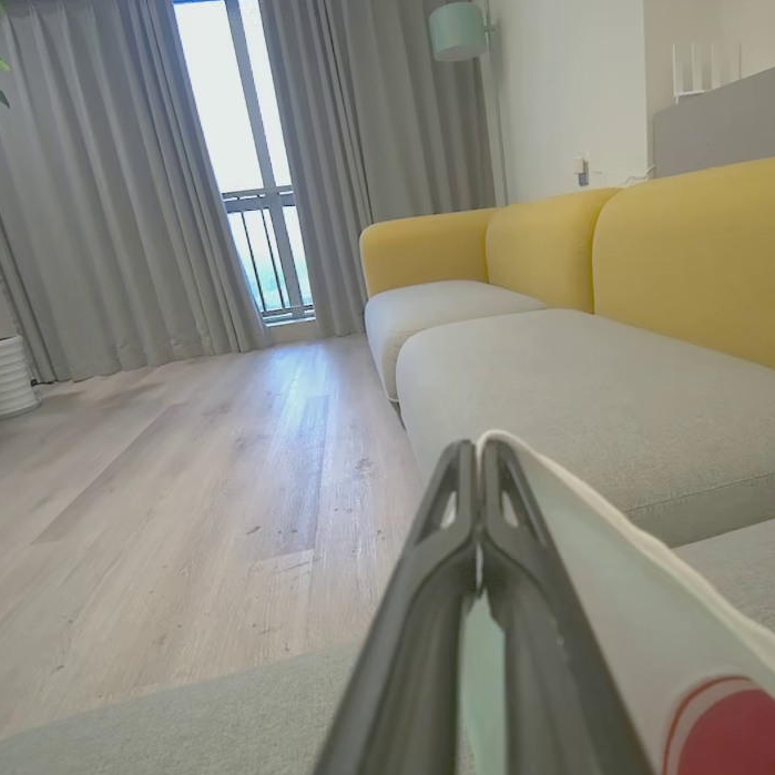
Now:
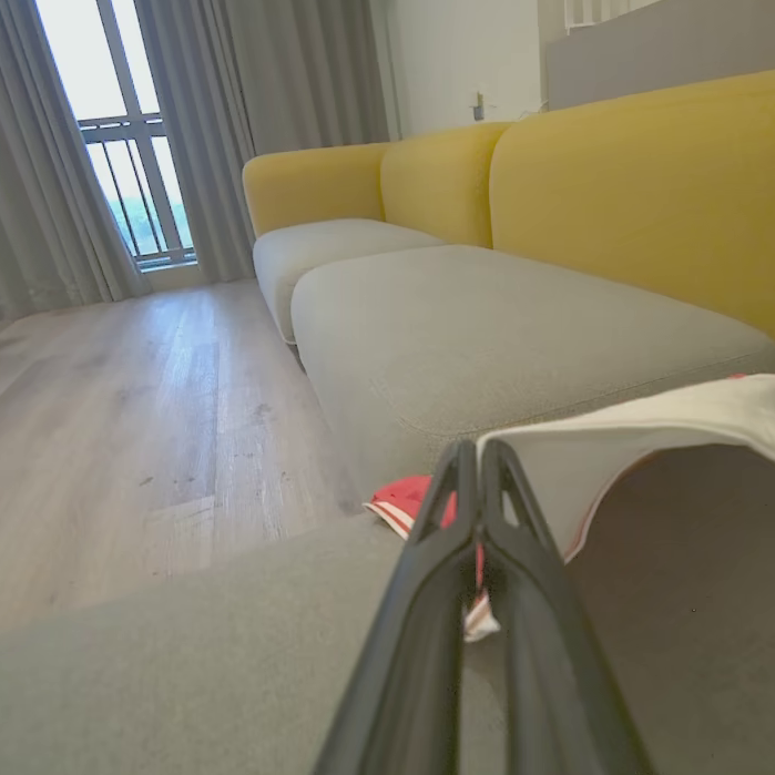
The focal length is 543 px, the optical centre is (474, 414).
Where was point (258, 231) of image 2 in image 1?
[371, 291]
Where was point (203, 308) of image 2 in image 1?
[317, 362]
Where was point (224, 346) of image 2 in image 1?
[333, 399]
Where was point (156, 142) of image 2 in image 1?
[287, 211]
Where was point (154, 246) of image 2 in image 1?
[279, 303]
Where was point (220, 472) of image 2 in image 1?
[320, 526]
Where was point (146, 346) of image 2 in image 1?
[265, 396]
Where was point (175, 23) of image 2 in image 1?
[309, 107]
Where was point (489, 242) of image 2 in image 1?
[591, 306]
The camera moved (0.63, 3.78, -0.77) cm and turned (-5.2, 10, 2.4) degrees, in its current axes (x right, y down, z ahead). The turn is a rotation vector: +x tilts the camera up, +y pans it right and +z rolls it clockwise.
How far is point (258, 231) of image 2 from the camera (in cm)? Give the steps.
Match in image 1: (371, 291)
Lens distortion: small
Corrected for the turn = (371, 291) rotated by (5.2, -10, -2.4) degrees = (258, 237)
Parallax in y = 237 - 231 = 6 px, too small to triangulate
Estimated depth ≈ 250.1 cm
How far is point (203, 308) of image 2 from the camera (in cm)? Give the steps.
Match in image 1: (317, 362)
Lens distortion: small
Corrected for the turn = (317, 362) rotated by (5.2, -10, -2.4) degrees = (201, 315)
Parallax in y = 315 - 308 = 7 px, too small to triangulate
Estimated depth ≈ 265.8 cm
